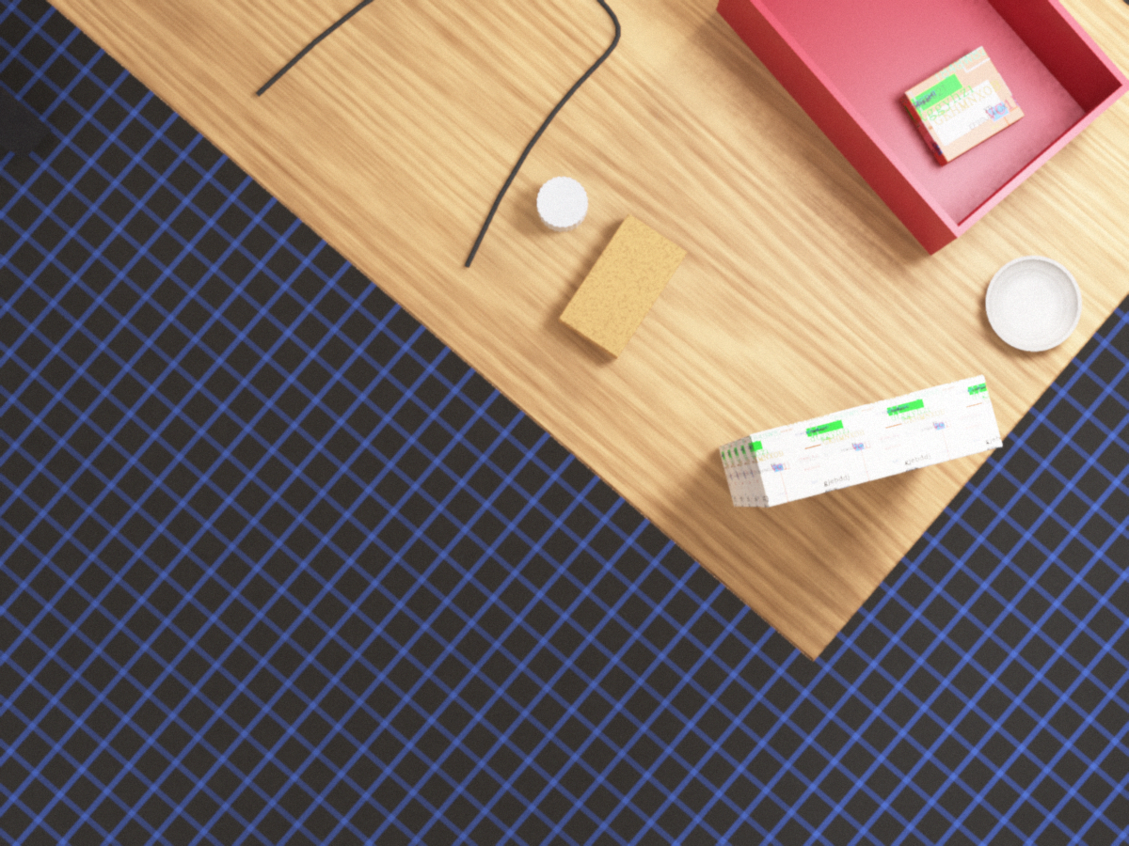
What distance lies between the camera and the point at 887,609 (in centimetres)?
259.5

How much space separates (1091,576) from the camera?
2.597 metres

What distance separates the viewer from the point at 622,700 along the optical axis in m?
2.590

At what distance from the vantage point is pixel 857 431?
1.441 m

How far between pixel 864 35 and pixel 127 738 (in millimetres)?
1440

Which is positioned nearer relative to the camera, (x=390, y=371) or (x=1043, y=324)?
(x=1043, y=324)

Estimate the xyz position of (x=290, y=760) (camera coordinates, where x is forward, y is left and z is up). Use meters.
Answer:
(2.587, 0.372, -0.459)

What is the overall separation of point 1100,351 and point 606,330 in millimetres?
1134

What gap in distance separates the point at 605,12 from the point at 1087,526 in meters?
1.201

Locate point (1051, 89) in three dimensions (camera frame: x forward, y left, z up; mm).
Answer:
(1747, -446, 305)

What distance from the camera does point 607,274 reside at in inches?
67.56

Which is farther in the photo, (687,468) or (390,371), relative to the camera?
(390,371)

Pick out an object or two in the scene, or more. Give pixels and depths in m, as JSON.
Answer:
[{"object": "cap", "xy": [562, 204], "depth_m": 1.714}]

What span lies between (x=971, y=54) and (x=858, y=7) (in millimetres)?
113

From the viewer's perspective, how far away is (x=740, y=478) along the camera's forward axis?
1.602m

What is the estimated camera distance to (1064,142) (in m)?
1.627

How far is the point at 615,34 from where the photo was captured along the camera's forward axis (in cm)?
174.9
